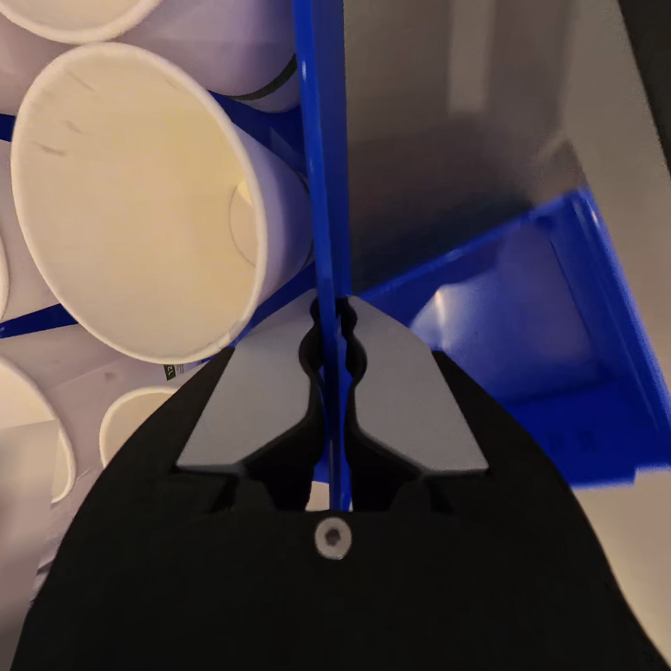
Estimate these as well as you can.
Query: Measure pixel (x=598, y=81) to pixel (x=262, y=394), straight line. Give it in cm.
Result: 32.8 centimeters
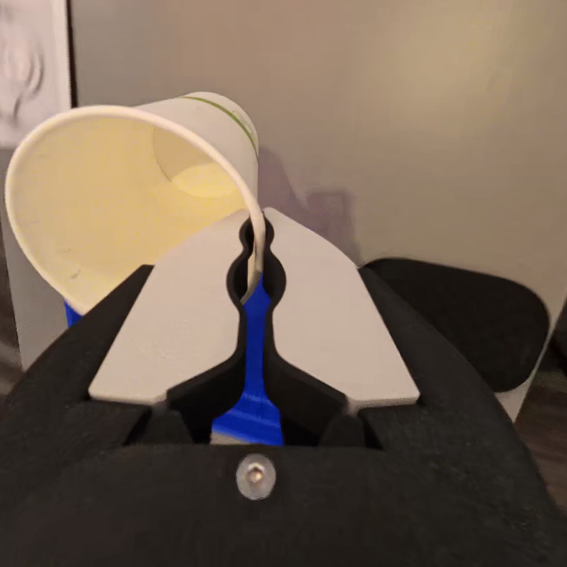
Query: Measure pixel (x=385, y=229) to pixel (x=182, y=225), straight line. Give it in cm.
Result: 25.7 centimeters
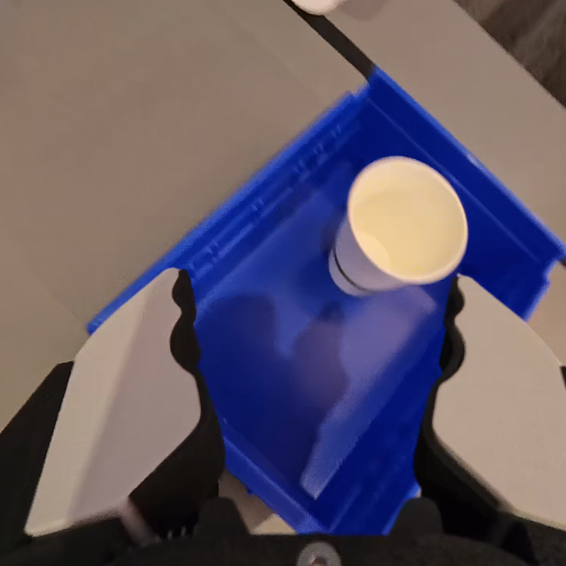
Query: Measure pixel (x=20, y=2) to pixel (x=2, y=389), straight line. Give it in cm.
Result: 34.5 centimeters
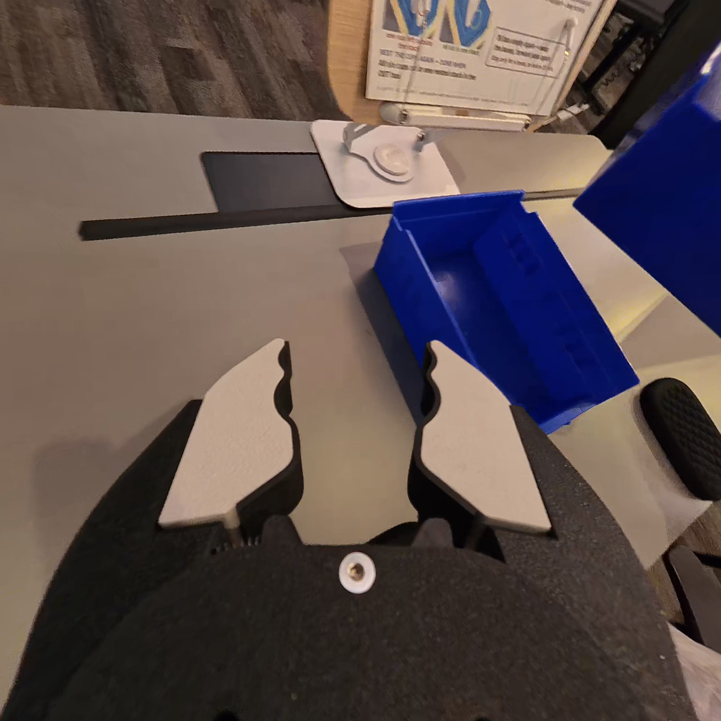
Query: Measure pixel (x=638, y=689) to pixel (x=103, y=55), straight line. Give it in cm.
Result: 209.6 centimeters
